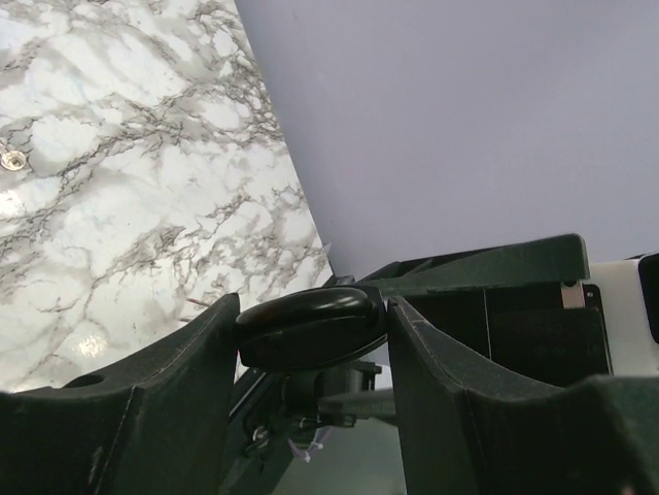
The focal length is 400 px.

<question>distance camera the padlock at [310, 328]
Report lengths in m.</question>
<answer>~0.130 m.</answer>
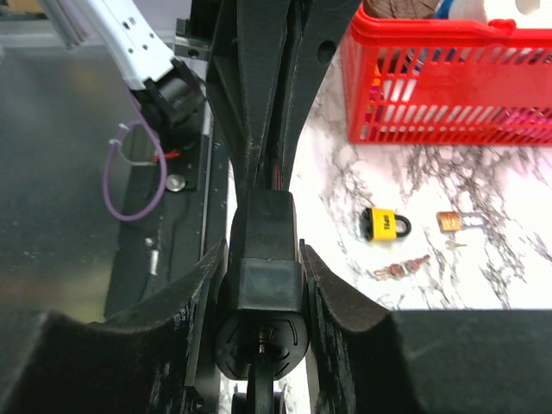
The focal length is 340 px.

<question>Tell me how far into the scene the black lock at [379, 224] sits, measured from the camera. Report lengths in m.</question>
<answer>~0.471 m.</answer>
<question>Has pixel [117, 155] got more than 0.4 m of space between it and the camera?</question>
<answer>Yep.</answer>
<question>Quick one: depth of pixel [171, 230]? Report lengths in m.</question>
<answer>~0.504 m.</answer>
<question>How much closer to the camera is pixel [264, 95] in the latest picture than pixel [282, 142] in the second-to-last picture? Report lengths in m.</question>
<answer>0.577 m.</answer>
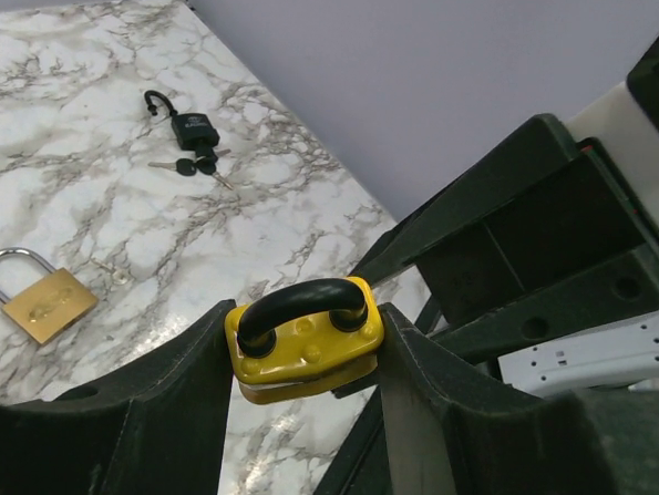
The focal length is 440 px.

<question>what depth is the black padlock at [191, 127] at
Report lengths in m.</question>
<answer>~0.610 m.</answer>
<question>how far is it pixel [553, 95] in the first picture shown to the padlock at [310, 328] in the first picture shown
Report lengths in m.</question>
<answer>~0.610 m.</answer>
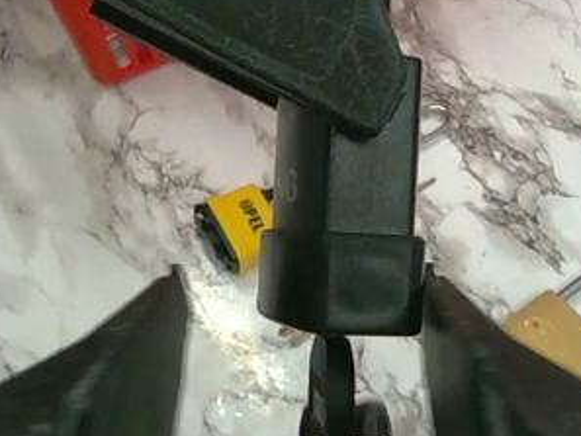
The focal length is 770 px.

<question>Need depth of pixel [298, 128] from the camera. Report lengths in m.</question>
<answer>~0.140 m.</answer>
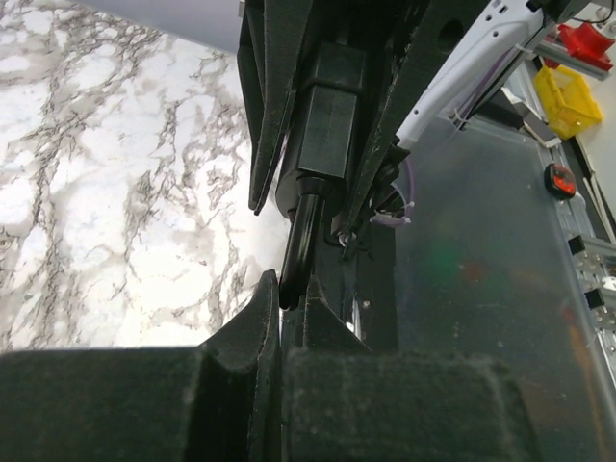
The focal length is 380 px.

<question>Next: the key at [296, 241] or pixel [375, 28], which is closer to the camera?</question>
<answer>The key at [296, 241].</answer>
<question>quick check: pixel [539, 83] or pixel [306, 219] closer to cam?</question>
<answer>Pixel [306, 219].</answer>
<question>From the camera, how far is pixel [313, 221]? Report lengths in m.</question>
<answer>~0.118 m.</answer>
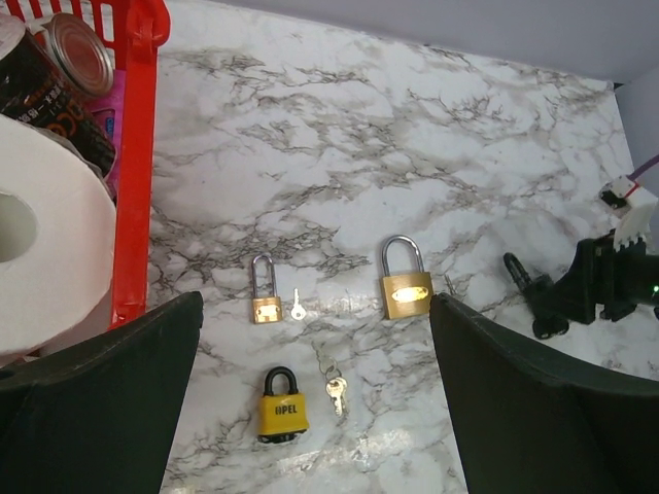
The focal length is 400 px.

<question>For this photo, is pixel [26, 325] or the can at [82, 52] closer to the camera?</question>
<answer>Pixel [26, 325].</answer>
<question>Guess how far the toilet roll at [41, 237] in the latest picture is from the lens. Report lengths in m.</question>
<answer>~0.178 m.</answer>
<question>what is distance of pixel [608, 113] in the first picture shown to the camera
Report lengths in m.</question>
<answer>~0.563 m.</answer>
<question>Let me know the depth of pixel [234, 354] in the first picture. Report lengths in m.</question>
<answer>~0.132 m.</answer>
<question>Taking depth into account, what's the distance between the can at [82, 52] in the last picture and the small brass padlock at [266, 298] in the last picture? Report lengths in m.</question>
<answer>~0.273 m.</answer>
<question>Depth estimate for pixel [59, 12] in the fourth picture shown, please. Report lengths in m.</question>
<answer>~0.465 m.</answer>
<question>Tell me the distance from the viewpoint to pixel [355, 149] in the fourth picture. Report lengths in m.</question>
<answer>~0.133 m.</answer>
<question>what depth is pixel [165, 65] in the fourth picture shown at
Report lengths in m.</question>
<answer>~0.556 m.</answer>
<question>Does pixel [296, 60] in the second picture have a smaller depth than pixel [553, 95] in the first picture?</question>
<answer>Yep.</answer>
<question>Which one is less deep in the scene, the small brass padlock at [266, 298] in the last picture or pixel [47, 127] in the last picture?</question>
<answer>Pixel [47, 127] in the last picture.</answer>
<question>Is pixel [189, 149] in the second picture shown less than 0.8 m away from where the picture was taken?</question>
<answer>Yep.</answer>
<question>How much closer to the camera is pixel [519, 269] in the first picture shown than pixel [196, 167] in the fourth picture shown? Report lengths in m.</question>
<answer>0.325 m.</answer>
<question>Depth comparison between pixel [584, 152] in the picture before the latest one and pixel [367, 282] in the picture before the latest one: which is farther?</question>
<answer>Pixel [584, 152] in the picture before the latest one.</answer>
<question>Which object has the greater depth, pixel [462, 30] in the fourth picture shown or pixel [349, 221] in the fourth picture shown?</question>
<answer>Pixel [462, 30] in the fourth picture shown.</answer>
